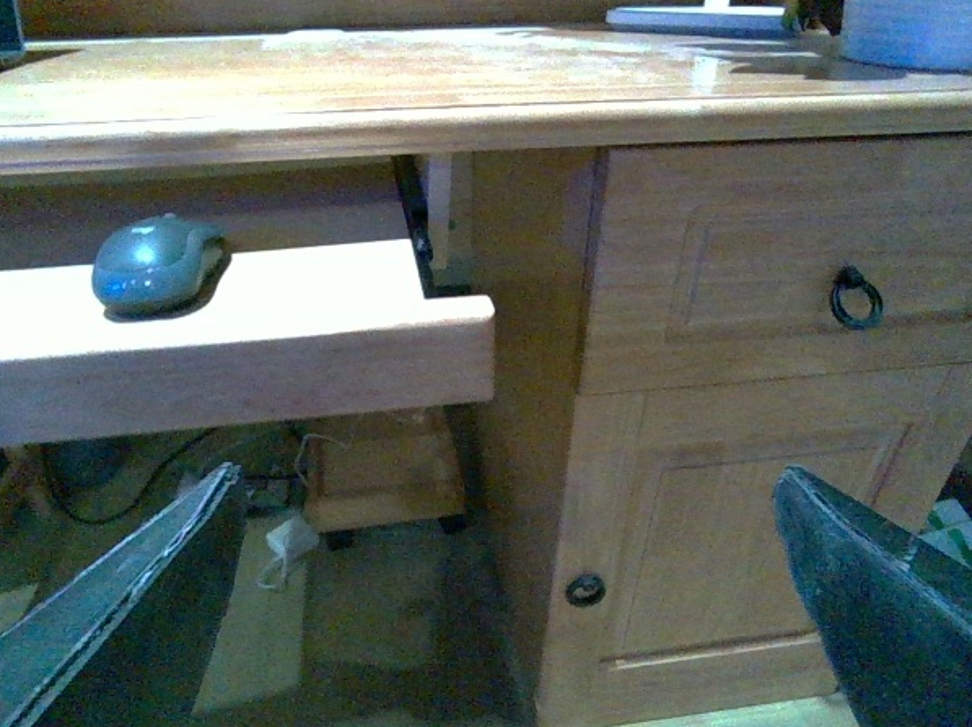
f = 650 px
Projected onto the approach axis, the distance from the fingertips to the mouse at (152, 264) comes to 20 centimeters.
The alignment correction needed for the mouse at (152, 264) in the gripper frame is 15 centimeters to the left and 5 centimeters down.
